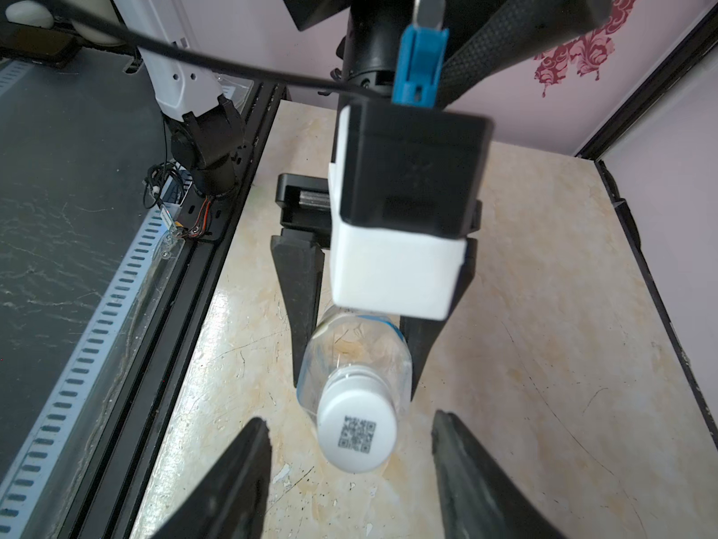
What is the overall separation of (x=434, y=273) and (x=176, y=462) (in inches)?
14.97

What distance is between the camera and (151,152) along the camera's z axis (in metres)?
0.503

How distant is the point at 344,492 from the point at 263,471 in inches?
12.10

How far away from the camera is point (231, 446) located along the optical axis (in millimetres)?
79

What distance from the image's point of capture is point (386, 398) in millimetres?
112

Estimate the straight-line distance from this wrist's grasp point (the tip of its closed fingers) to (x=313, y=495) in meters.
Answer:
0.296

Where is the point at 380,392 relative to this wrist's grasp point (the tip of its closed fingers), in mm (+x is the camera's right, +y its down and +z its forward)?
(10, -6, 16)

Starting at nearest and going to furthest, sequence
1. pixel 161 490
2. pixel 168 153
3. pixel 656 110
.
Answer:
pixel 161 490 < pixel 168 153 < pixel 656 110

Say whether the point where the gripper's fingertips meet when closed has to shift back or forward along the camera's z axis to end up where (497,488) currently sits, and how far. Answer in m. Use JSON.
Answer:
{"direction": "back", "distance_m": 0.030}

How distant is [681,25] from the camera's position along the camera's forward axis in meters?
0.520

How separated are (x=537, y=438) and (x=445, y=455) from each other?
15.70 inches

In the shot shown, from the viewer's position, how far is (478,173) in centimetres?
6.3

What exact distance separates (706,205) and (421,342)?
2.194 ft

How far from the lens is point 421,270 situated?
0.071 meters

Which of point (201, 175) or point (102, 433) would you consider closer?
point (102, 433)

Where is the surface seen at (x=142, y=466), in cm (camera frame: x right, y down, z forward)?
(-22.8, 19.2, 31.7)

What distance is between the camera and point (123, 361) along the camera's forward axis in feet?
1.164

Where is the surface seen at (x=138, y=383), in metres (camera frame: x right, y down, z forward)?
(-0.262, 0.126, 0.356)

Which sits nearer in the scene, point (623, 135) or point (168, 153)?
point (168, 153)

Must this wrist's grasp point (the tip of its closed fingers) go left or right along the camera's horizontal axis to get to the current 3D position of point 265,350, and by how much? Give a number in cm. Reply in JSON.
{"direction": "left", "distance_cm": 11.9}

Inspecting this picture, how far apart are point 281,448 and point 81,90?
69.3 cm

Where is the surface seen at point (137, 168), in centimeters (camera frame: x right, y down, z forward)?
(-36.6, -15.7, 48.4)

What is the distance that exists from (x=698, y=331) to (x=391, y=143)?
0.701m

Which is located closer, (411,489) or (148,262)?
(411,489)

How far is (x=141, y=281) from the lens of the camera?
1.316 ft

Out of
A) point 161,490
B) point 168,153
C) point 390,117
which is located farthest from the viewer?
point 168,153

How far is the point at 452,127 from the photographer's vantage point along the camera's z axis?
0.060 meters
